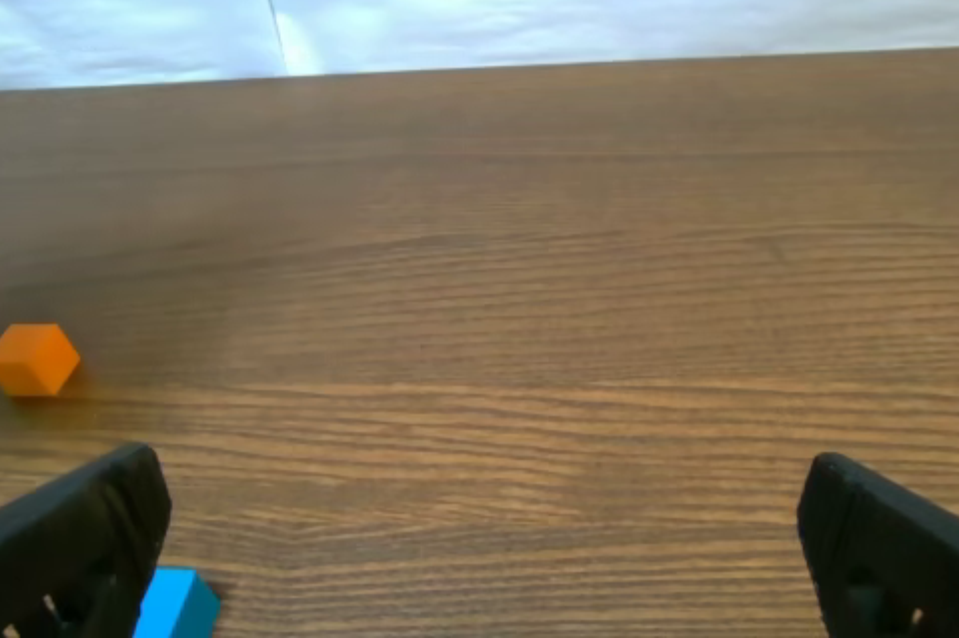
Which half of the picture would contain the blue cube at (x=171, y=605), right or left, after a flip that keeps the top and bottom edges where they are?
right
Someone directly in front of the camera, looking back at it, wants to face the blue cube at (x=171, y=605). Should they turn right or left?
right
